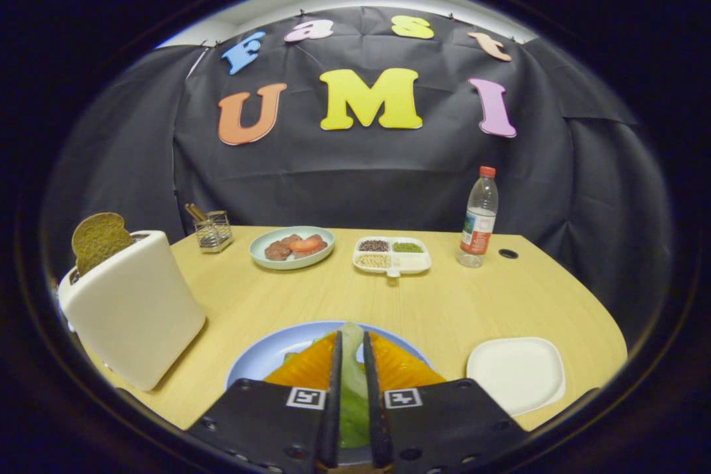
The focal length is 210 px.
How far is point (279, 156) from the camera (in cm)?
66.8
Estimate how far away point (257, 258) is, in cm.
40.3
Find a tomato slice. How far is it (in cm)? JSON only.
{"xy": [300, 245], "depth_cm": 47.9}
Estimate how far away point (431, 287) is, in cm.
35.5
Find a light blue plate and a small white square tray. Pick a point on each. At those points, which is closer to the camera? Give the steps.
Light blue plate: pixel (259, 361), depth ≈ 17.9 cm
Small white square tray: pixel (409, 262), depth ≈ 42.4 cm
Depths: 17.9 < 42.4
Answer: light blue plate
